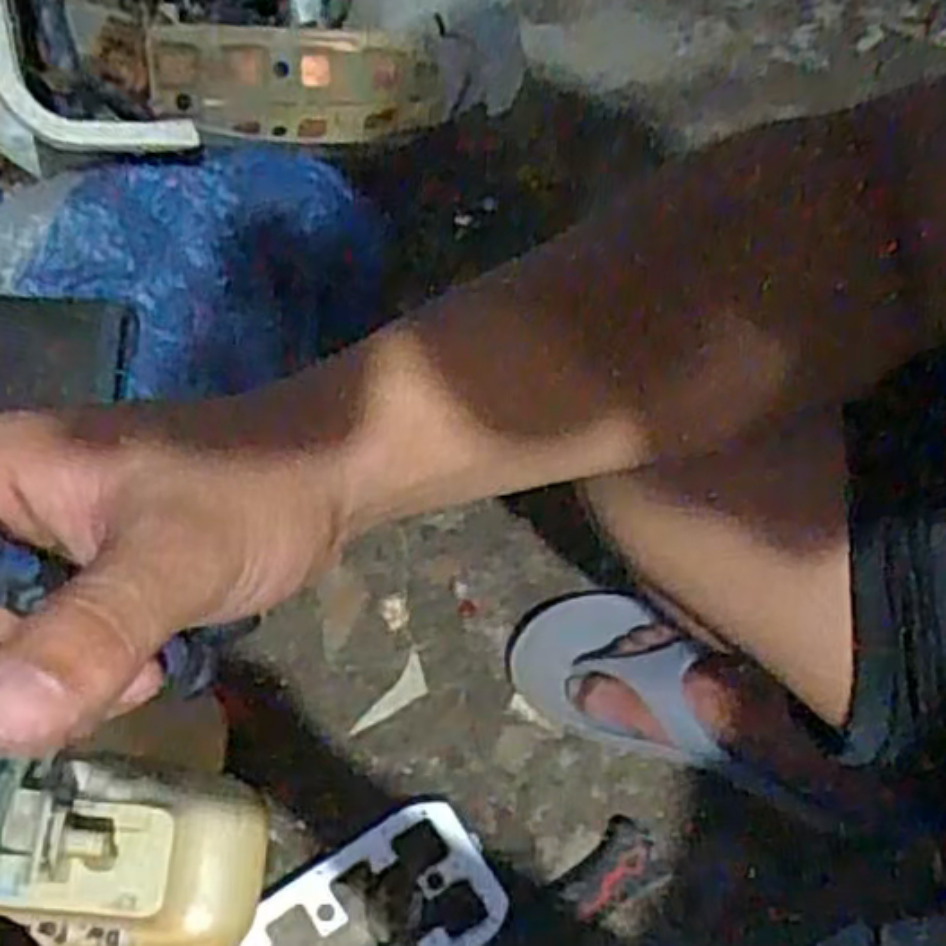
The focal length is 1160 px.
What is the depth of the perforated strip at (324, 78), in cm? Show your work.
Opposite edges: (146, 72), (464, 85)
Real size ≈ 22.0 cm
Apparent size = sqrt((464 - 146)^2 + (85 - 72)^2) = 318 px
Depth = focal length * real size / apparent size = 1160 * 22.0 / 318 = 80.3 cm
